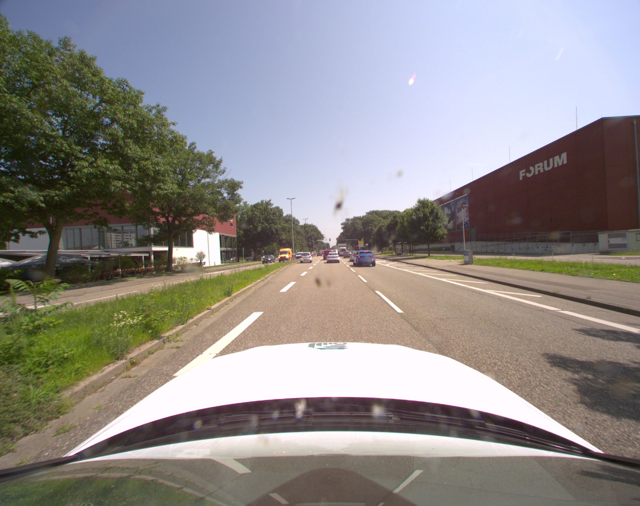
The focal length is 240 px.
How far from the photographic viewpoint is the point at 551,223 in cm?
2721

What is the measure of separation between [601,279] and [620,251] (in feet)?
46.7

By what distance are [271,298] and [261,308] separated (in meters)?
1.60

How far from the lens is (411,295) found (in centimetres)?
795

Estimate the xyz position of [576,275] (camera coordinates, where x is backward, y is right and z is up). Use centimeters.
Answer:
(-998, 1051, -97)

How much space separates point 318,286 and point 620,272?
37.1 feet

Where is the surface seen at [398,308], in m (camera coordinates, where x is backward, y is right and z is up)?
(-6.17, 1.91, -1.46)

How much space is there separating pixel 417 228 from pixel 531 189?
46.6 ft

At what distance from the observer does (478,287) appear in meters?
9.06

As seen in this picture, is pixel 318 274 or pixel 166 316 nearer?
pixel 166 316

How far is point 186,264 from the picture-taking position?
35.8m

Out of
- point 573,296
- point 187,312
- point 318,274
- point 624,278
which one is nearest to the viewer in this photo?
point 187,312

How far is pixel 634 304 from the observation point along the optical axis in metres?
5.60

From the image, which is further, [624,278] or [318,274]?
[318,274]

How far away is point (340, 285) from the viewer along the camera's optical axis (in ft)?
35.4

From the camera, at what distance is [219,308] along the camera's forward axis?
6.67m

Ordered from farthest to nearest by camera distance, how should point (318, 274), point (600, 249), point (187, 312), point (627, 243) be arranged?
point (600, 249)
point (627, 243)
point (318, 274)
point (187, 312)

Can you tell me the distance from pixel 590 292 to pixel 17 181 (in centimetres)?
2470

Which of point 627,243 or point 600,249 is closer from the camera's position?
point 627,243

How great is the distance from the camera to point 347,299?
7429 millimetres

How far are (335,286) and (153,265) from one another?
29.3 metres

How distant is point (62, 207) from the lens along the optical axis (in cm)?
1570

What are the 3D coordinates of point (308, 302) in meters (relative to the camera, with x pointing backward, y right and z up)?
(-7.11, -0.47, -1.50)
